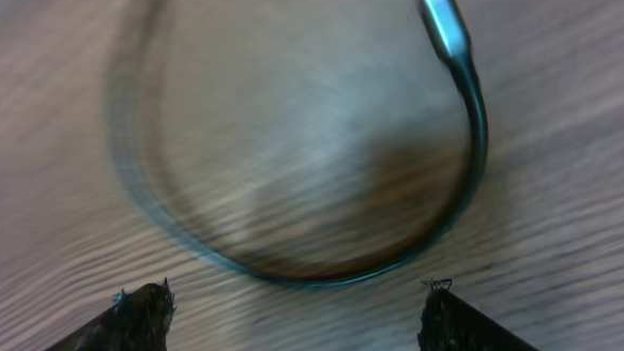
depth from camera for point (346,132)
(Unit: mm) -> I'd estimate 130 millimetres.
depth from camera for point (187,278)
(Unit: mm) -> I'd estimate 150 millimetres.
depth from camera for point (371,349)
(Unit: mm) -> I'd estimate 133 millimetres.
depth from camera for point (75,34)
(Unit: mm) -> I'd estimate 157 millimetres.
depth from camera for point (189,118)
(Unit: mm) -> I'd estimate 145 millimetres.
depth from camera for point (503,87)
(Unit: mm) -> I'd estimate 117 millimetres.
